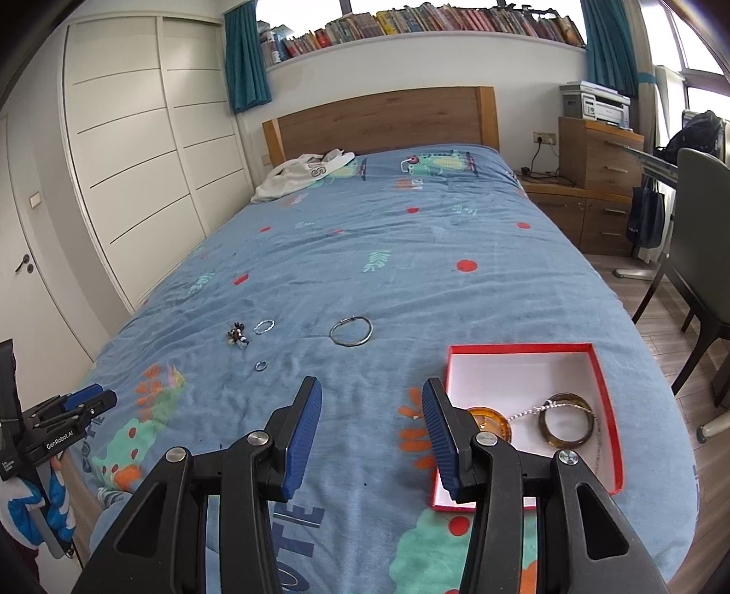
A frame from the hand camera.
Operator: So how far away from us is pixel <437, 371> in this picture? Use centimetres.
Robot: 36.4
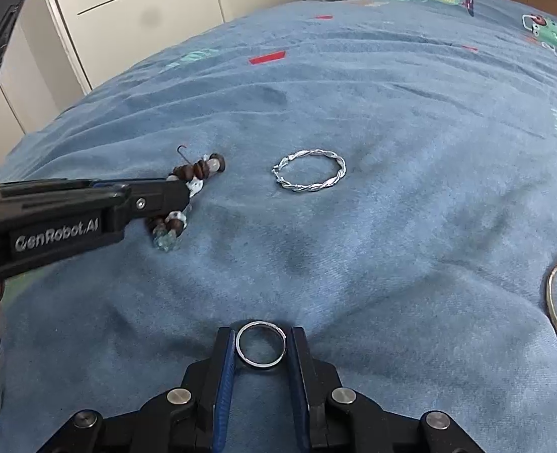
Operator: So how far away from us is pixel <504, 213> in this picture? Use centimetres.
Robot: 13.1
